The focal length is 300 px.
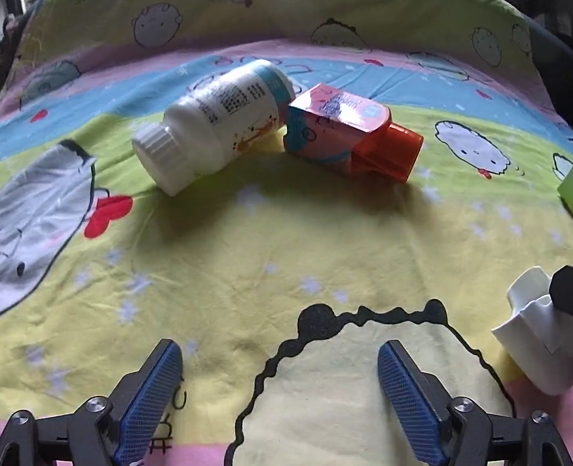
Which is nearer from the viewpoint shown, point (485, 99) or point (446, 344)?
point (446, 344)

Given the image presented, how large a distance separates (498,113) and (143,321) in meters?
0.42

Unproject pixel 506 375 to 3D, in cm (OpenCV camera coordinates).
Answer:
(10.7, 6.5, 10.3)

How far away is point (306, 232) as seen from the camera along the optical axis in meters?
0.15

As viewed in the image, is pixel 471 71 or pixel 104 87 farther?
pixel 471 71

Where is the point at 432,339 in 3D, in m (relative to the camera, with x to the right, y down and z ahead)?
(0.066, 0.046, 0.116)

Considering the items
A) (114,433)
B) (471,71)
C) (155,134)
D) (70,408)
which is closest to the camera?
(114,433)

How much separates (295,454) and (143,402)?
5.6cm

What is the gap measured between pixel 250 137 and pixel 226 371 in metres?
0.13

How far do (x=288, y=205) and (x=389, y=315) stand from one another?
0.257 feet

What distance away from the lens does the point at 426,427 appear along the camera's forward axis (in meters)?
0.07

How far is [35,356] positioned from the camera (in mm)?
99

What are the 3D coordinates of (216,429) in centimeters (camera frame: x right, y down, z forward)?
(-2.5, 7.0, 8.9)

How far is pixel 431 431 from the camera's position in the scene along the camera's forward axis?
2.43 inches

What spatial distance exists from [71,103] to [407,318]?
1.279 feet

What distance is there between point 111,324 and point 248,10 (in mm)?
457

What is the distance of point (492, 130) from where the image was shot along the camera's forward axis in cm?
25.3

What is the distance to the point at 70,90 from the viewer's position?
28.8 cm

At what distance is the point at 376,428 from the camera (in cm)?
9.2

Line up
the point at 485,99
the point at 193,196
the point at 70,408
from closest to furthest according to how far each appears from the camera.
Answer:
the point at 70,408
the point at 193,196
the point at 485,99

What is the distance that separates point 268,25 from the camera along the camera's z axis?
379 millimetres

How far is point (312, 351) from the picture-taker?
114mm
